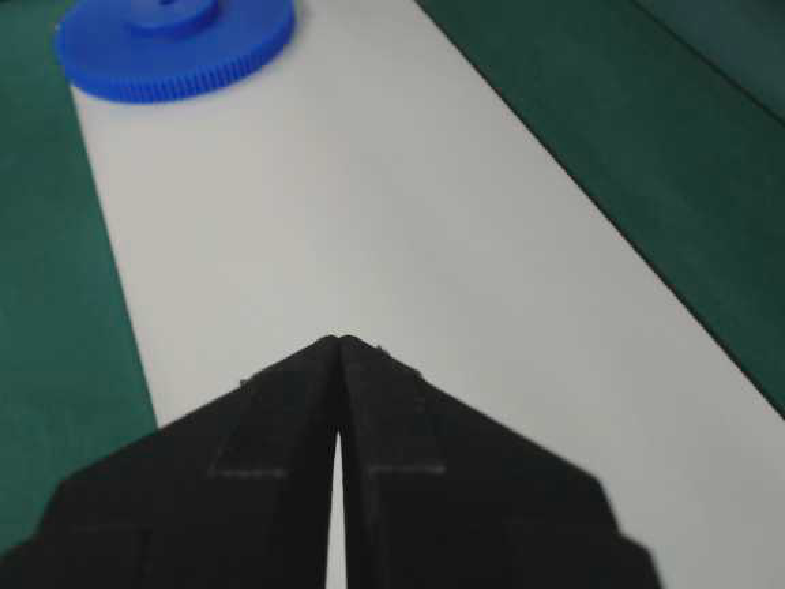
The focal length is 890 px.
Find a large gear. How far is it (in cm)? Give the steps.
Pixel: (173, 47)
Endpoints: (56, 51), (280, 51)
Apparent span = 280 - 56 = 224 px
Physical span ≈ 13.5 cm
Depth = focal length × physical span / apparent span = 890 × 13.5 / 224 = 53.6 cm
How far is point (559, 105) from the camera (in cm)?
44.5
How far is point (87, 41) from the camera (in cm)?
52.7
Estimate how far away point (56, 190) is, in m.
0.48
